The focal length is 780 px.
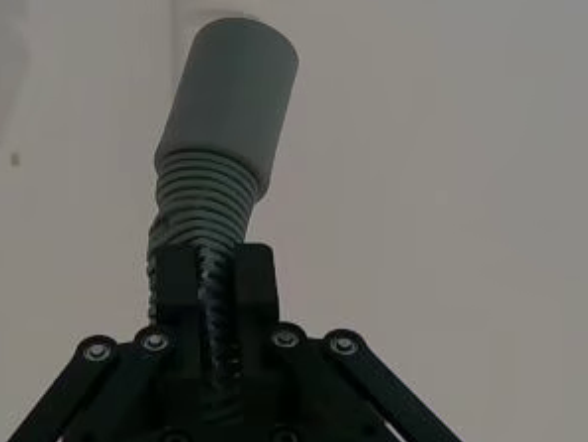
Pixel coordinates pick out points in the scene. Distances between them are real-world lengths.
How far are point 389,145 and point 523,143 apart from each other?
0.067 meters

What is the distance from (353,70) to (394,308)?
13.1cm

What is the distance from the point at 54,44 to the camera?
0.263 m

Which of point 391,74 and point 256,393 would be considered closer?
point 256,393

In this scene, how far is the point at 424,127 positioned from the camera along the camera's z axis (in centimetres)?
42.1

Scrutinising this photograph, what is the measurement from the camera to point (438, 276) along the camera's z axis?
411mm

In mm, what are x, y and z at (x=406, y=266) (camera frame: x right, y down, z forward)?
(57, 23, 416)

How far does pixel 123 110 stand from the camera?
0.302 m

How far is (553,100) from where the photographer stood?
1.345 feet

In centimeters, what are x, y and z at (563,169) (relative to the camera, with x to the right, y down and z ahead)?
(13.2, -2.6, 40.6)

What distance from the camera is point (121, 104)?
0.301m

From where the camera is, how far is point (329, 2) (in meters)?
0.442

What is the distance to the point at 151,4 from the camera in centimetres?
32.1

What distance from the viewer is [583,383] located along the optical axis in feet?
1.314

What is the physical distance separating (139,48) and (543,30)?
218 millimetres

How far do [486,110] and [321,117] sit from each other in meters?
0.086

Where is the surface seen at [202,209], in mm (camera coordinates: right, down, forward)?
(-20, -3, 171)

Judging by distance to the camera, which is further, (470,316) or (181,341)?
(470,316)

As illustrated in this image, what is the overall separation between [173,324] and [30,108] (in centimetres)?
13.0

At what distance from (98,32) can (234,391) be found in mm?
181

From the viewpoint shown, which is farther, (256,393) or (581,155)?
(581,155)
